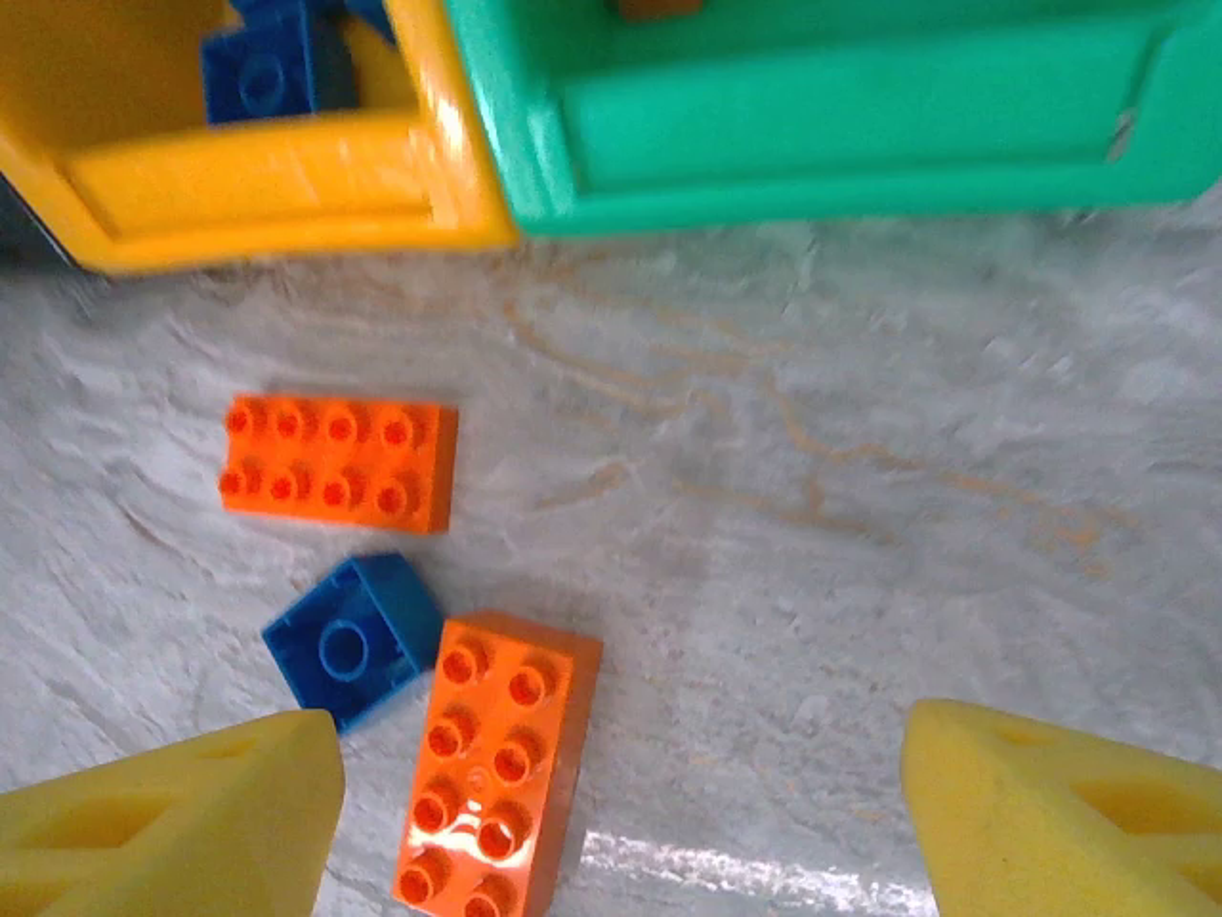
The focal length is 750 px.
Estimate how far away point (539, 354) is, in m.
0.182
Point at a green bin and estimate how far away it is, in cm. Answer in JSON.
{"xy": [841, 115], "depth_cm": 12.2}
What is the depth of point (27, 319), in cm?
23.8
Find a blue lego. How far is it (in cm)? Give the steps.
Pixel: (348, 639)
Opposite edges: (290, 687), (426, 585)
Apparent span = √((426 - 290)² + (687 - 585)²) = 170 px
True span ≈ 3.8 cm
Distance = focal length × true span / apparent span = 750 × 3.8 / 170 = 16.8 cm
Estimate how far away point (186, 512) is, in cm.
21.3
